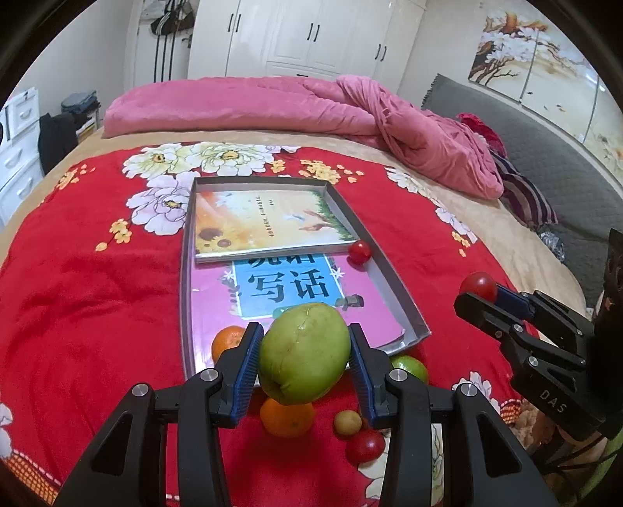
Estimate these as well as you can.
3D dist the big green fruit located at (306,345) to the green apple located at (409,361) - 154 millimetres
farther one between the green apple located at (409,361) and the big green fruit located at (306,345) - the green apple
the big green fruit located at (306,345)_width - 37 millimetres
